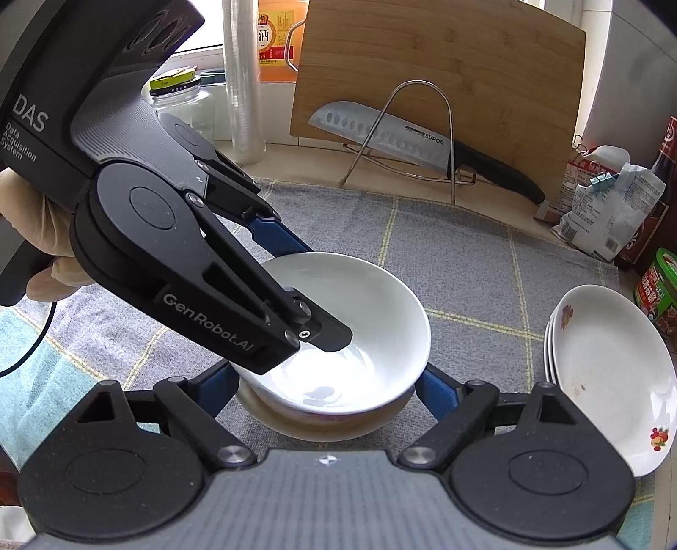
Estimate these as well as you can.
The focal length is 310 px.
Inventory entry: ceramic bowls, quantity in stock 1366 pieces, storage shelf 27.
Question: In three-dimensional space, how far apart are the surface at x=424, y=297 and the white bowl at x=360, y=317?
Answer: ~11.8 centimetres

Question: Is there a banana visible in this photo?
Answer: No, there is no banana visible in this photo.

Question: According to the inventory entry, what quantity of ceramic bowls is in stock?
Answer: 1366 pieces

Question: Let me know the depth of the white bowl at x=360, y=317.
Answer: ~17.4 centimetres

Question: depth from camera for the surface at x=107, y=105
Answer: ~8.2 centimetres

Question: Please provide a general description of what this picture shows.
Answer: The picture shows two black grippers at a stack of bowls on a cloth-covered counter, with a knife, a wooden board, a stack of white dishes and several packaged items around them.

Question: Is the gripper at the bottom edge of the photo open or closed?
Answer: It is open, with its jaws spread apart on either side of the bowls.

Question: depth of the surface at x=312, y=111 relative to the surface at x=576, y=299, how much more
Answer: ~13.1 centimetres

